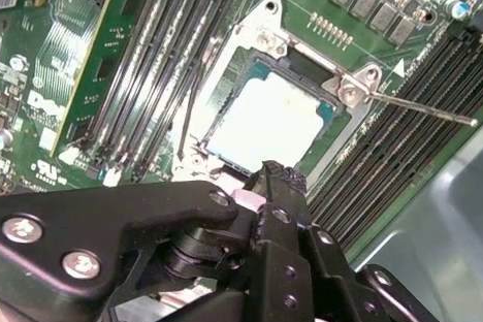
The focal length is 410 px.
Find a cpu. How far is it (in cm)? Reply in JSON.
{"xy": [266, 121], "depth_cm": 19.9}
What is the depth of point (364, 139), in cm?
20.7
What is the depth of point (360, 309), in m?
0.092
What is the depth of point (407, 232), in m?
0.222
